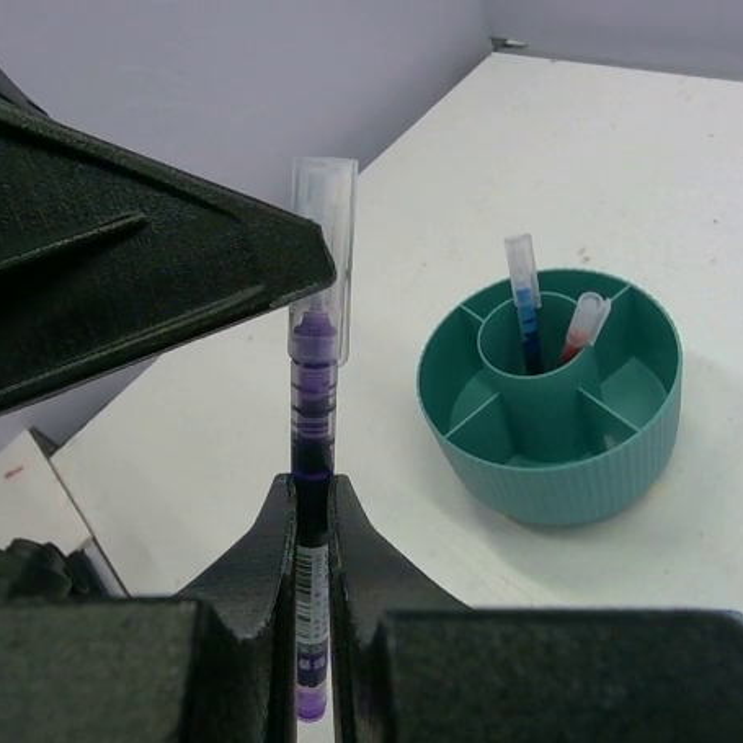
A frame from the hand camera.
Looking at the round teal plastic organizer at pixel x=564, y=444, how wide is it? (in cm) 14.5 centimetres
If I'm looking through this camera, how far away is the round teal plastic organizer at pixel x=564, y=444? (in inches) 15.4 inches
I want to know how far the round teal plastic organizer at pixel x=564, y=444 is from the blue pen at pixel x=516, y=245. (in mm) 124 millimetres
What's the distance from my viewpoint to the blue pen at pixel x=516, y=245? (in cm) 35.5 centimetres
